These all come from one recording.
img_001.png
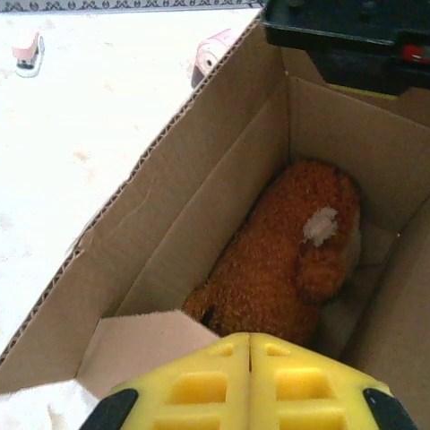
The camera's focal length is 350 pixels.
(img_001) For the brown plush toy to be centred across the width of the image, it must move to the left.
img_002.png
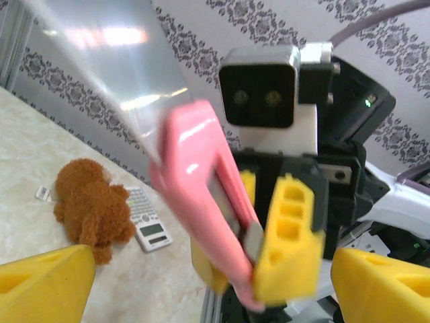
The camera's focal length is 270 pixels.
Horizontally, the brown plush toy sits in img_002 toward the left.
